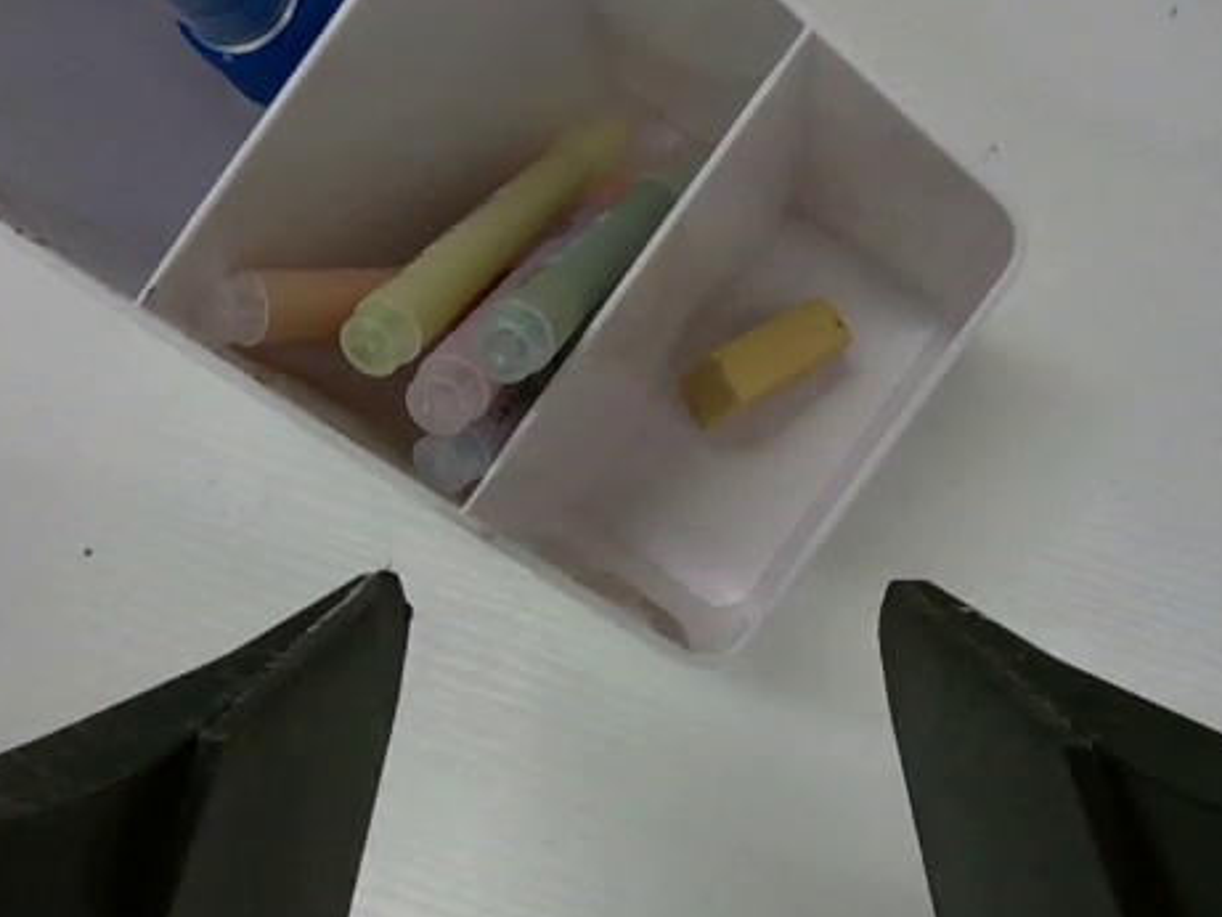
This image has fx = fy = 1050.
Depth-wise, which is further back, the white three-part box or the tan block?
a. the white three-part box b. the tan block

b

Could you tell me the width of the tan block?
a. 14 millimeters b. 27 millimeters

a

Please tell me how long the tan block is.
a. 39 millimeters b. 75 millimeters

a

